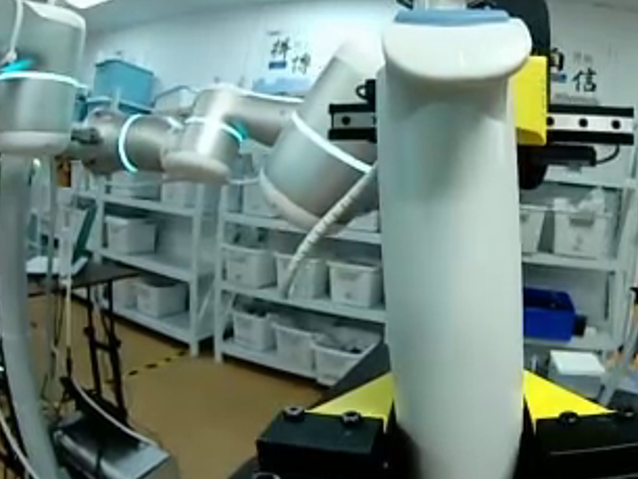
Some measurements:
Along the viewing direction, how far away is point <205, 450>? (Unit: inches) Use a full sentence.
The z-distance from the camera to point <205, 450> is 69.7 inches.

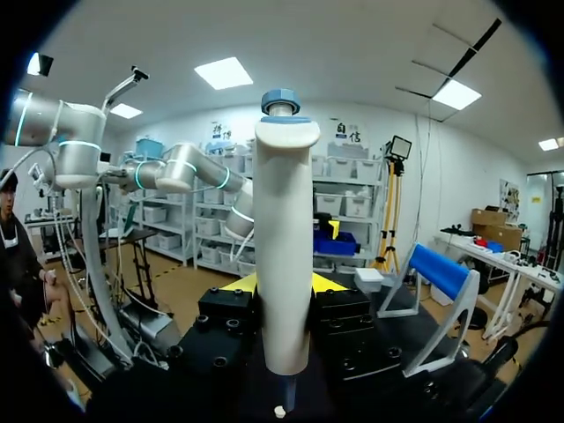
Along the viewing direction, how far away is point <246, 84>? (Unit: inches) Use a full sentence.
The z-distance from the camera to point <246, 84> is 83.3 inches.

